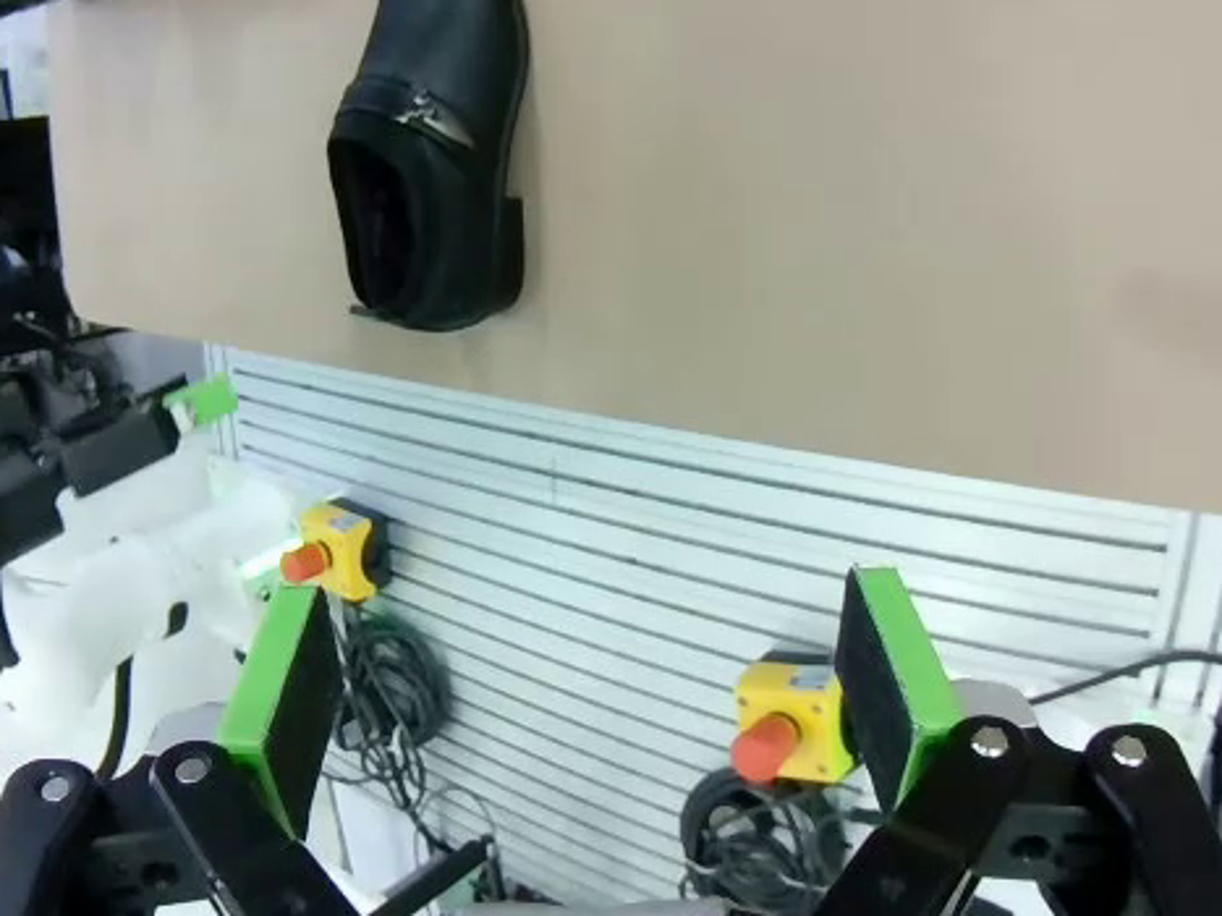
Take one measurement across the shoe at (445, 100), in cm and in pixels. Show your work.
Physical size ~ 9.9 cm
Edge pixels: (345, 98), (520, 103)
Size in the image = sqrt((520 - 345)**2 + (103 - 98)**2) = 175 px
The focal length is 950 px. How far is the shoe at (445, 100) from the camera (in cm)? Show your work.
Distance = focal length * physical size / size in the image = 950 * 9.9 / 175 = 53.7 cm
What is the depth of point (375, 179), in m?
0.520
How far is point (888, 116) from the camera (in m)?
0.421
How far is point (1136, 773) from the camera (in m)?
0.086
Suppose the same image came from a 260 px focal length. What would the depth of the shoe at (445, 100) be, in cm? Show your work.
Distance = focal length * physical size / size in the image = 260 * 9.9 / 175 = 14.7 cm
